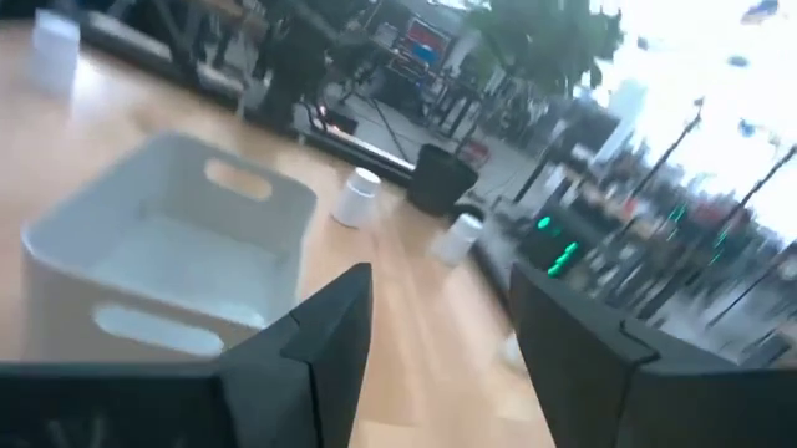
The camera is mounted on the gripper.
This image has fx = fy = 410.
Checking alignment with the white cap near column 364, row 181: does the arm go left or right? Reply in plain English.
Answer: Horizontally, the white cap near column 364, row 181 is offset from the gripper to the left.
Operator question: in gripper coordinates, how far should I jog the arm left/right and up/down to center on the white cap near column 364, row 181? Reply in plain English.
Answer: The in-plane displacement from the gripper axis to the white cap near column 364, row 181 amounts to 2.2 inches to the left and 3.0 inches down.
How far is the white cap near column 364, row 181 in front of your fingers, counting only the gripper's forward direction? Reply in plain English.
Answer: The fingertips would draw level with the white cap near column 364, row 181 after a forward move of 16.1 inches.
